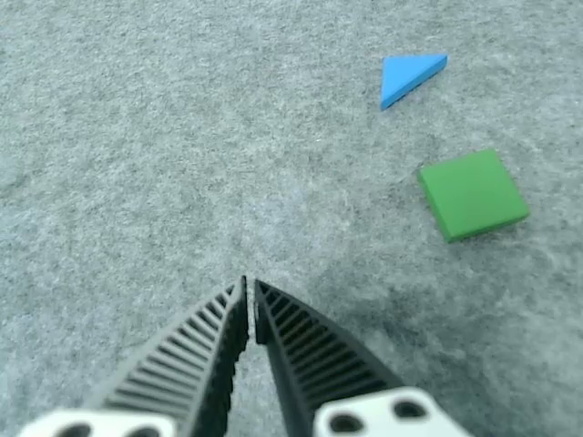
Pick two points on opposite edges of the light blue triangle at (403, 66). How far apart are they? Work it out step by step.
Actual size ≈ 2.1 cm
Edge pixels: (396, 56), (417, 86)
Size in pixels = √((417 - 396)² + (86 - 56)²) = 37 px
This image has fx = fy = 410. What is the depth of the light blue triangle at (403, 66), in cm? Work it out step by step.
Depth = focal length × actual size / size in pixels = 410 × 2.1 / 37 = 23.3 cm
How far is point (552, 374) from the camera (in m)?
0.153
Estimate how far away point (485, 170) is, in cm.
18.6
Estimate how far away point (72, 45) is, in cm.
31.8
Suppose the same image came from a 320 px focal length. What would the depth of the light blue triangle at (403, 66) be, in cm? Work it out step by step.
Depth = focal length × actual size / size in pixels = 320 × 2.1 / 37 = 18.2 cm
